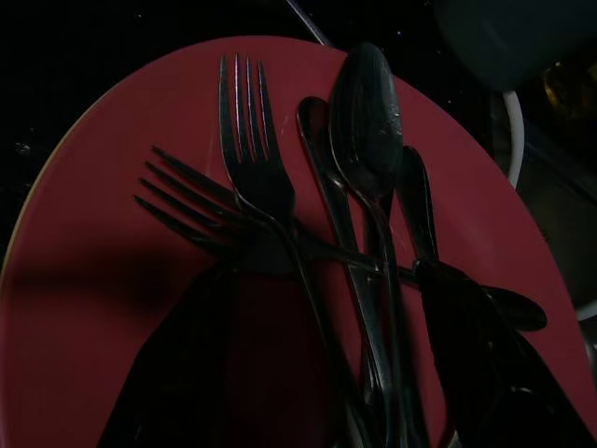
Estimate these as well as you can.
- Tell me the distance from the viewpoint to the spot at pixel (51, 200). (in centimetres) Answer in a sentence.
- I'd say 9.3 cm.
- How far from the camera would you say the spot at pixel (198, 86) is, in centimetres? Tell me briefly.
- Around 12.7 cm.
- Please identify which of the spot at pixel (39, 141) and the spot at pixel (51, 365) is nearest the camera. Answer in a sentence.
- Pretty sure it's the spot at pixel (51, 365).
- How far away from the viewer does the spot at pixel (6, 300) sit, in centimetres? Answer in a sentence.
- It's about 8.2 cm away.
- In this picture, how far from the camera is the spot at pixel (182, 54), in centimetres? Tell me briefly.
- Roughly 12.3 cm from the viewpoint.
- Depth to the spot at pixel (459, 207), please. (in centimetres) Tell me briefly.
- About 17.4 cm.
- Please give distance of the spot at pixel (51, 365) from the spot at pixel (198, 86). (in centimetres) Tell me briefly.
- Straight line: 9.1 cm.
